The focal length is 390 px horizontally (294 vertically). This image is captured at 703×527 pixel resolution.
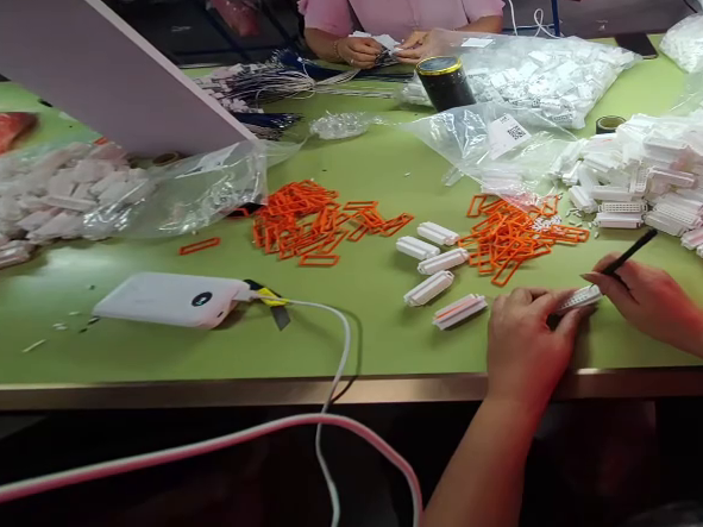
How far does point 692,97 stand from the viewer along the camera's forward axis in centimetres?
42.4

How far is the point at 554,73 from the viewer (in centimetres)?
51.0

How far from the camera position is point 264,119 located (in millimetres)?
864

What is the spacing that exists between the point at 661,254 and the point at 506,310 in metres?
0.197

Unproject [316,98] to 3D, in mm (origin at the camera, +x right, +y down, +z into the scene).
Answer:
(-89, -460, 898)

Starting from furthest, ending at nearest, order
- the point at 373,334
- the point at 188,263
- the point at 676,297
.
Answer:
1. the point at 188,263
2. the point at 373,334
3. the point at 676,297

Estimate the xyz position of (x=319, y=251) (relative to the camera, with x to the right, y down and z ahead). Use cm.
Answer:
(-3.8, -2.2, 58.9)

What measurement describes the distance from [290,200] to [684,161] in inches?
21.64

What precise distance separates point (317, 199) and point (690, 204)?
51.7 centimetres

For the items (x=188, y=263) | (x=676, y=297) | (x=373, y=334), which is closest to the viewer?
(x=676, y=297)

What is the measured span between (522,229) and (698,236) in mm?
208

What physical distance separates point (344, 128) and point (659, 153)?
54.1 cm

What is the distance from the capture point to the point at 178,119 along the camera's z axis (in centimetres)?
80.3

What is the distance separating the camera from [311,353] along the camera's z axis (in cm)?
50.1

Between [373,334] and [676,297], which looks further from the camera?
[373,334]

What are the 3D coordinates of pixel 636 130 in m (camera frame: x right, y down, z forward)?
(0.351, -0.228, 0.404)

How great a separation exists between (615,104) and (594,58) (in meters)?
0.115

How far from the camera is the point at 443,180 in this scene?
56.9cm

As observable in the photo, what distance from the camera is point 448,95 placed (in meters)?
0.524

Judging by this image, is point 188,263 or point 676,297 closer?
point 676,297

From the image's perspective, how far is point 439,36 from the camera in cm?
70.1

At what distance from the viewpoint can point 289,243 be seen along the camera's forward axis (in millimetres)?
621
